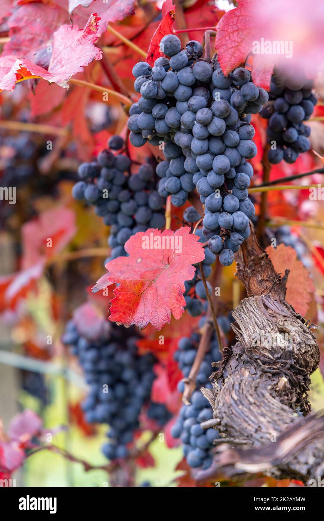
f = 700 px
I need the width of the bunch of blue grapes @ column 201, row 136.
About 0.108 m.
Need the pink leaf @ column 153, row 277's length.
Best guess, 0.093 m.
What's the end-to-end length of the bunch of blue grapes @ column 201, row 136?
Probably 0.179 m.
Not the pixel distance, the real one: how far is the pink leaf @ column 153, row 277 from the bunch of blue grapes @ column 201, row 136?
That's roughly 0.118 m.
